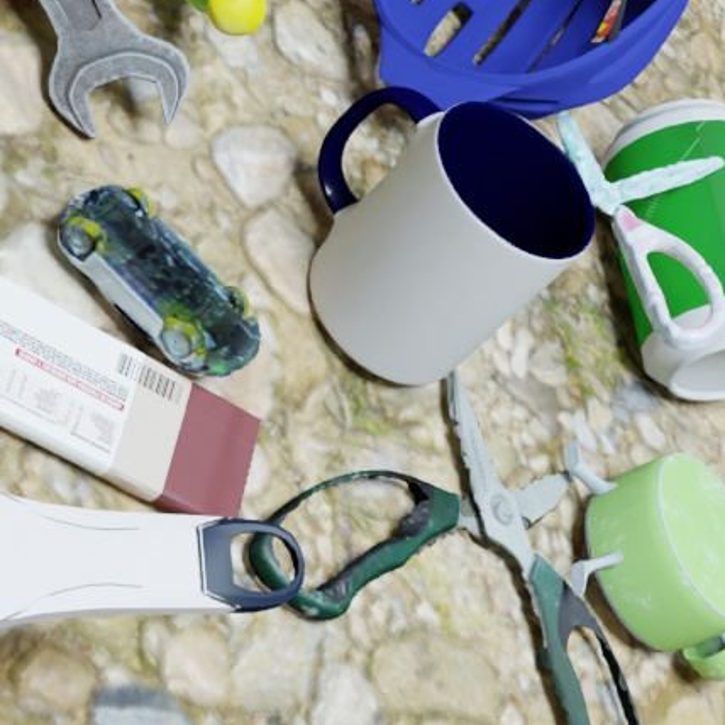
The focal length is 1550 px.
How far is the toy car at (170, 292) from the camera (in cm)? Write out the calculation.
Endpoints: (75, 197), (243, 367)
Actual span ≈ 9.0 cm
Apparent span = √((243 - 75)² + (367 - 197)²) = 239 px
Distance = focal length × actual span / apparent span = 1550 × 9.0 / 239 = 58.4 cm
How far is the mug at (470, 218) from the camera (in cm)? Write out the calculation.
Endpoints: (413, 89), (413, 386)
Actual span ≈ 12.3 cm
Apparent span = 386 - 89 = 297 px
Distance = focal length × actual span / apparent span = 1550 × 12.3 / 297 = 64.2 cm
